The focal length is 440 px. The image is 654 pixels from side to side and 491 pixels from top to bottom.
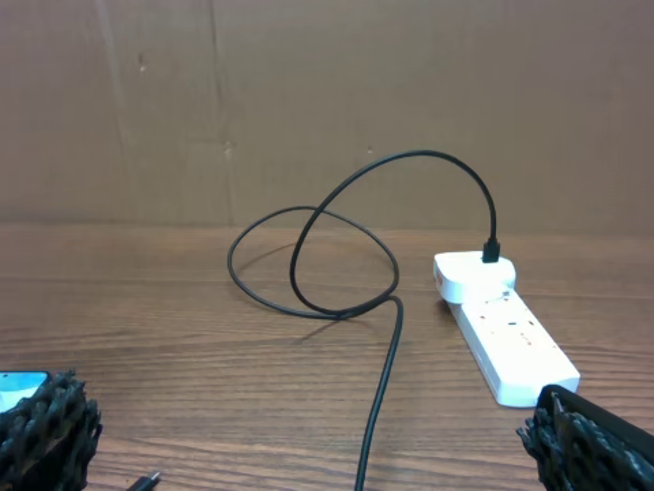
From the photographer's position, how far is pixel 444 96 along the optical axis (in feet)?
1.815

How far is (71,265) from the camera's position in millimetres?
540

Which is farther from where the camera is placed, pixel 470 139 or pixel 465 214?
pixel 465 214

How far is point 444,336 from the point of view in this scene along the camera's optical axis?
1.347 feet

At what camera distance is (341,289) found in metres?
0.484

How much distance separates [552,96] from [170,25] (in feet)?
1.568

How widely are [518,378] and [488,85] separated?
14.60 inches

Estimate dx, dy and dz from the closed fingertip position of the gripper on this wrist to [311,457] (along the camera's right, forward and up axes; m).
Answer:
(-0.009, 0.200, -0.107)

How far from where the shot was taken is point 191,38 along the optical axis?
0.541 m

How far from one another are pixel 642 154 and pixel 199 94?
0.577 m

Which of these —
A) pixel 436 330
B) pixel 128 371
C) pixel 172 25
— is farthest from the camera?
pixel 172 25

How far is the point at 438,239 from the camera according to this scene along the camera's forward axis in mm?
598

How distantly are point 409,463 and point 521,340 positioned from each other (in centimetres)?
14.4

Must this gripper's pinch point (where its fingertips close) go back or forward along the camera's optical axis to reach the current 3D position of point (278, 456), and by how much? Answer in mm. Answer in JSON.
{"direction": "forward", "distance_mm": 201}

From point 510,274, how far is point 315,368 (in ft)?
0.648

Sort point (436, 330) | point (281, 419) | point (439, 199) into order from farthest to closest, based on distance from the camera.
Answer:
point (439, 199), point (436, 330), point (281, 419)

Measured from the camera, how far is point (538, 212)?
2.005 ft

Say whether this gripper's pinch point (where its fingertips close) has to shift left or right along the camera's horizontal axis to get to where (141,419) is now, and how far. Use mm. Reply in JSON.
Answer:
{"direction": "left", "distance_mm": 136}

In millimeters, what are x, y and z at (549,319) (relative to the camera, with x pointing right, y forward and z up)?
(217, 432, -72)

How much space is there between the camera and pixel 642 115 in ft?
1.794

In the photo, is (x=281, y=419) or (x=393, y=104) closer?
(x=281, y=419)

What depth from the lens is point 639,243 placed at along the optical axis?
0.586 m

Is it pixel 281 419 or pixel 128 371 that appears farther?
pixel 128 371

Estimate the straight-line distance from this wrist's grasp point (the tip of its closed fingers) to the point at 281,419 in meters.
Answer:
0.248

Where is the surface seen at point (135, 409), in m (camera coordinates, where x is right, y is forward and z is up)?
(-0.145, 0.331, -0.124)

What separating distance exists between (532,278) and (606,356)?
13.3 cm

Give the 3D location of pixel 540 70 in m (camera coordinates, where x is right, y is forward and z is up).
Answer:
(0.257, 0.532, 0.211)
